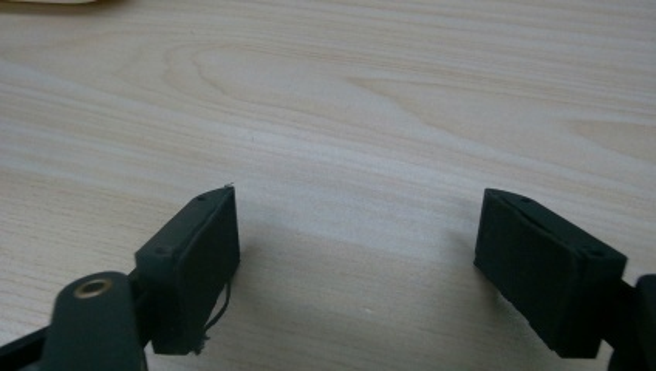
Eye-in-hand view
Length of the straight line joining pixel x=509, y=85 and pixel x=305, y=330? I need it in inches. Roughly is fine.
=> 5
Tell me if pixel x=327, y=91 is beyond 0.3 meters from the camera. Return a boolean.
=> false
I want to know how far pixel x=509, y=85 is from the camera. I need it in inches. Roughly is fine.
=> 5
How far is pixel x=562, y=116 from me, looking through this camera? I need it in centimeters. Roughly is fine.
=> 13
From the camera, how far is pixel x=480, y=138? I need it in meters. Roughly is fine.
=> 0.13
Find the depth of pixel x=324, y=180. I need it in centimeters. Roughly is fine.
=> 12
